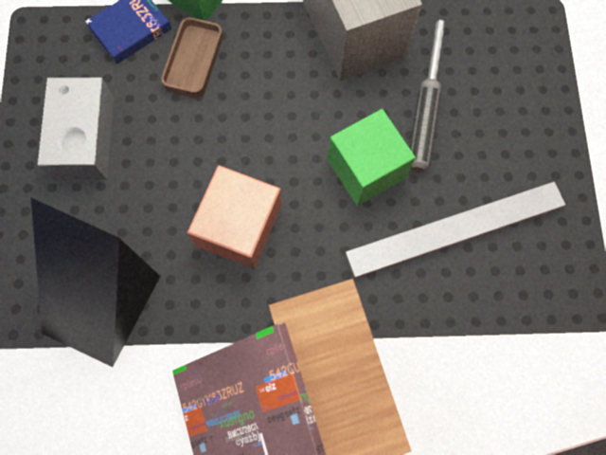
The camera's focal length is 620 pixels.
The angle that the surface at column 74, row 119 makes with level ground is 0°.
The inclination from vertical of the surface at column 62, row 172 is 0°.
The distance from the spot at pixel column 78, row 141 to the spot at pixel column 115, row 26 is 4.5 inches.
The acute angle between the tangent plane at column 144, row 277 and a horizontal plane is 90°.
